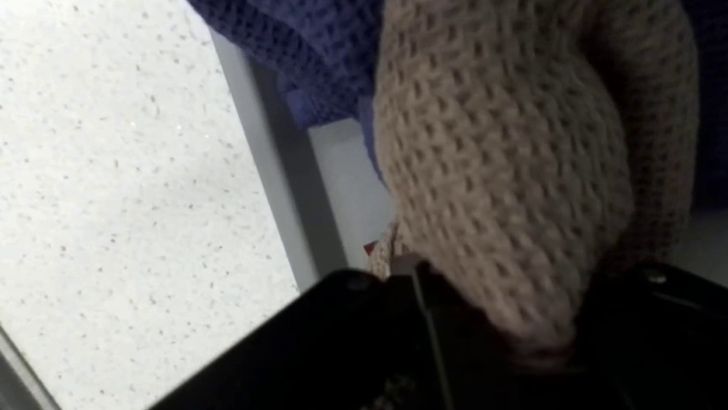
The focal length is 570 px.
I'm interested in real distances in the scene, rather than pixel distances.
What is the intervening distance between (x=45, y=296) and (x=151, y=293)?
0.219 ft

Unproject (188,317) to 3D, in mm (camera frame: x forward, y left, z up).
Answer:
(296, 91, -58)

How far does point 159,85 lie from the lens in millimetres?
240

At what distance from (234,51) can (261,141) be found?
0.117ft

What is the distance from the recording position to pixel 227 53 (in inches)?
8.27

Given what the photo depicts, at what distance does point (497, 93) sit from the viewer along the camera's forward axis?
0.111 metres

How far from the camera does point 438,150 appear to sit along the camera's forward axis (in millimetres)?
115

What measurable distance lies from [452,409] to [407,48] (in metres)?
0.074

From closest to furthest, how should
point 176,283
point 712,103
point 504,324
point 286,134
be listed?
point 504,324 → point 712,103 → point 286,134 → point 176,283

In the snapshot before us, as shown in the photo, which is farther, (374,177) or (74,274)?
(74,274)

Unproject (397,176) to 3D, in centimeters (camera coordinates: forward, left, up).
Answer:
(12.3, -0.7, 0.6)

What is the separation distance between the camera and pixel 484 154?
111 mm

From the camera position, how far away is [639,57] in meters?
0.122

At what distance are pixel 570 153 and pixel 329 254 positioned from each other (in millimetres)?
152

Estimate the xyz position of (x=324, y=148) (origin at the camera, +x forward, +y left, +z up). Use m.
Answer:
(0.232, 0.016, 0.023)

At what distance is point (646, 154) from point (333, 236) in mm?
141

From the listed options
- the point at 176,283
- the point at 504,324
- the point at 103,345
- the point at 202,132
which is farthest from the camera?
the point at 103,345

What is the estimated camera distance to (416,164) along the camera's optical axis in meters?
0.119

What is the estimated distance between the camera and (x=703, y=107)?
18.4 centimetres

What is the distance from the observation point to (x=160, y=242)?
27.8cm

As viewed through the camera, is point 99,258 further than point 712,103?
Yes

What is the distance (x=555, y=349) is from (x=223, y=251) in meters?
0.194

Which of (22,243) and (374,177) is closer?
(374,177)
